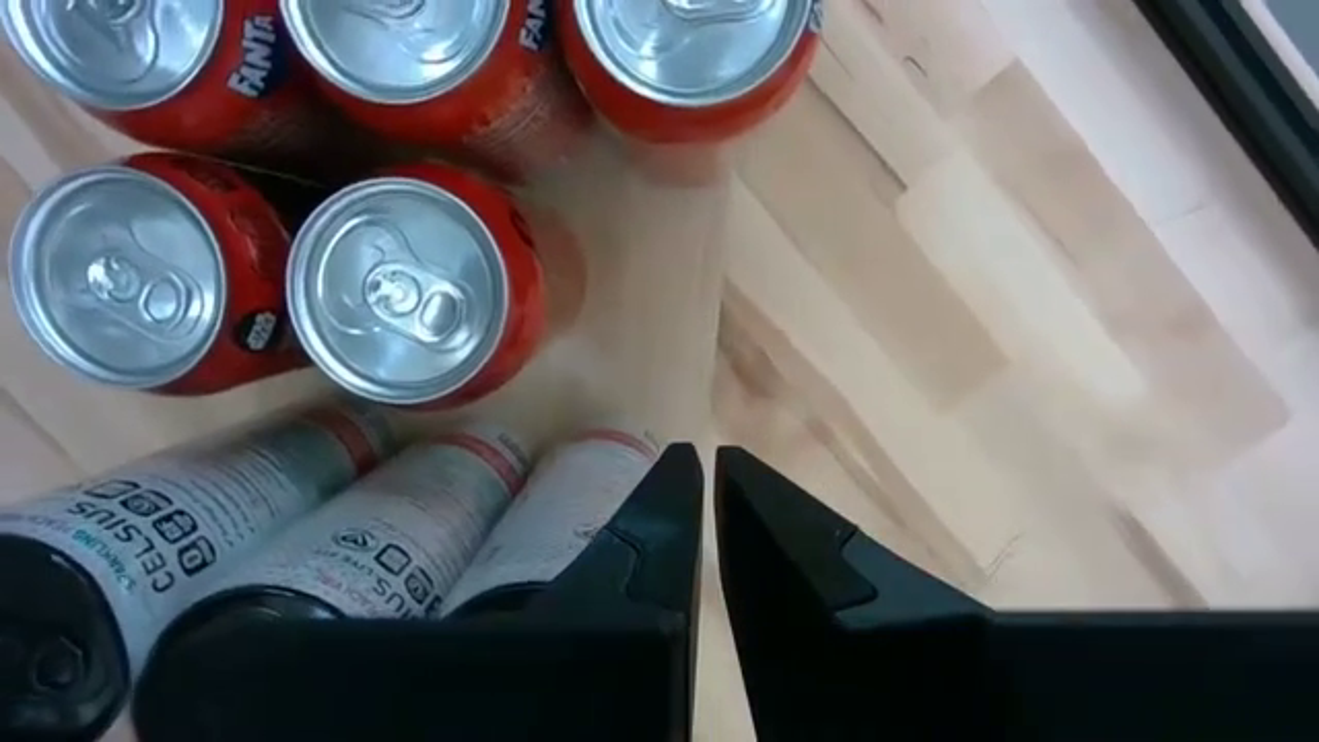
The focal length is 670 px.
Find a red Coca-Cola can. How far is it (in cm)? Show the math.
Location: (689, 69)
Opposite edges: (584, 91), (794, 91)
Apparent span = 794 − 584 = 210 px
Real span ≈ 5.1 cm
Distance from the camera = focal length × real span / apparent span = 670 × 5.1 / 210 = 16.3 cm
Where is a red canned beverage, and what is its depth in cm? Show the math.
Location: (153, 235)
Opposite edges: (149, 390), (174, 156)
Apparent span = √((174 − 149)² + (390 − 156)²) = 235 px
Real span ≈ 5.8 cm
Distance from the camera = focal length × real span / apparent span = 670 × 5.8 / 235 = 16.5 cm
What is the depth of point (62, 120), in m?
0.321
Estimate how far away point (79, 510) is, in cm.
15.1
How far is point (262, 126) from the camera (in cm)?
17.8
